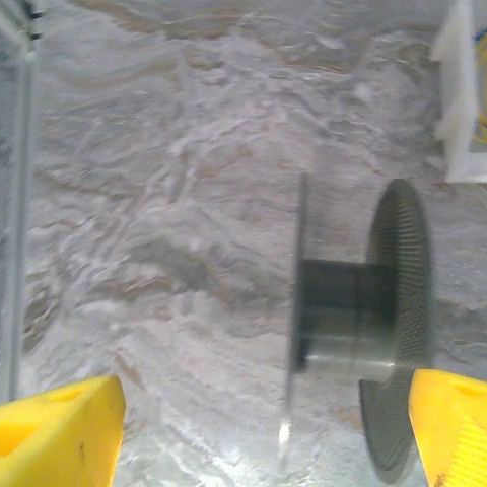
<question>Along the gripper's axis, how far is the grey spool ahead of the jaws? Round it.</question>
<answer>0.13 metres</answer>
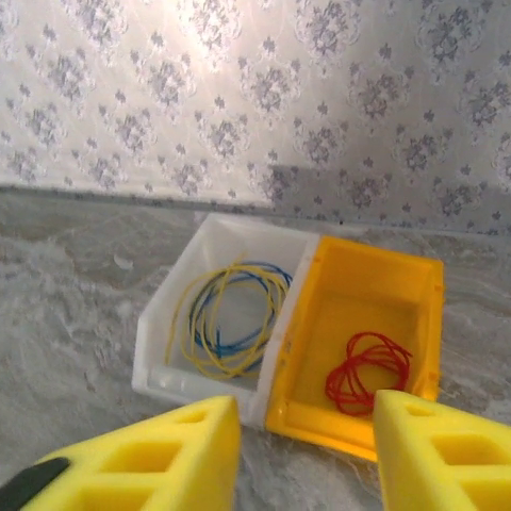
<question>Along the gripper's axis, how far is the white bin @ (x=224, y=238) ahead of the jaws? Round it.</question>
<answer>0.33 metres</answer>
